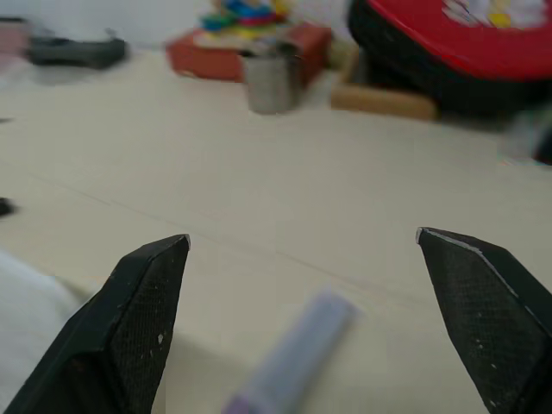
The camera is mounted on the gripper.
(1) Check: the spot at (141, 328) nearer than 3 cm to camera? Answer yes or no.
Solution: no
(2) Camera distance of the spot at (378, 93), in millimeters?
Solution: 386
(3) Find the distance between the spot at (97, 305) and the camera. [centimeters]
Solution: 6
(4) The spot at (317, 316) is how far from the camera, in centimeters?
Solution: 21
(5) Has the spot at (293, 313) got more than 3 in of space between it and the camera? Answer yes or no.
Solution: yes
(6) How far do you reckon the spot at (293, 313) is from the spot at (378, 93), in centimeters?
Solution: 28
